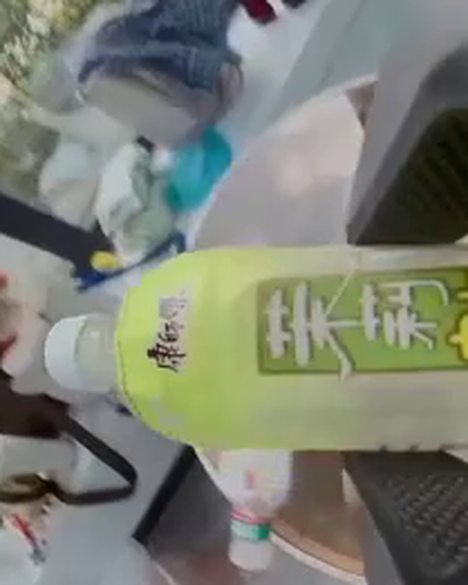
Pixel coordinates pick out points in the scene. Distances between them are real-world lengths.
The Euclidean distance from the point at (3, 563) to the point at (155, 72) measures 123 centimeters.
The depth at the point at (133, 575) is 56 centimeters.
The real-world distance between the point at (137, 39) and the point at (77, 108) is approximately 39 centimeters.
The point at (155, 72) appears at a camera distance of 56 centimeters.
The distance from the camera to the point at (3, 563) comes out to 61 centimeters.
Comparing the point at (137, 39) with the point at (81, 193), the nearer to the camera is the point at (137, 39).
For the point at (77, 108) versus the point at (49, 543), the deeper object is the point at (77, 108).
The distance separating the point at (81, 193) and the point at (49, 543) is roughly 96 centimeters.
